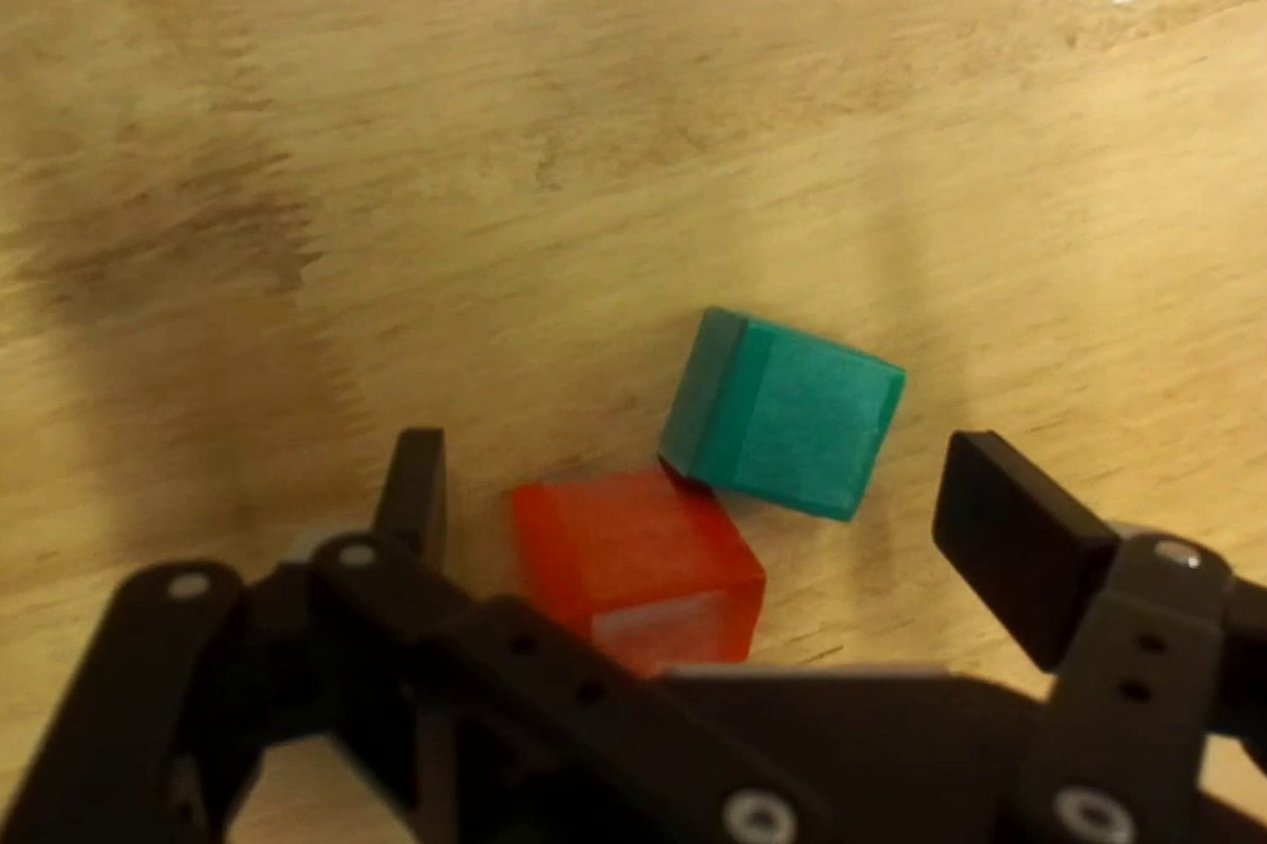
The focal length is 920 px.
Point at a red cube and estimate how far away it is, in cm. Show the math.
Position in the image: (642, 570)
Endpoints: (529, 588), (755, 557)
Span in the image = √((755 − 529)² + (588 − 557)²) = 228 px
Actual span ≈ 4.2 cm
Distance from the camera = focal length × actual span ÷ span in the image = 920 × 4.2 ÷ 228 = 16.9 cm
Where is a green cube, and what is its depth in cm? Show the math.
Position in the image: (786, 397)
Endpoints: (680, 383), (878, 449)
Span in the image = √((878 − 680)² + (449 − 383)²) = 209 px
Actual span ≈ 4.1 cm
Distance from the camera = focal length × actual span ÷ span in the image = 920 × 4.1 ÷ 209 = 18.0 cm
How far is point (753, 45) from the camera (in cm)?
19.0
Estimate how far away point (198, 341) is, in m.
0.186
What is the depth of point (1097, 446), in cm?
21.8
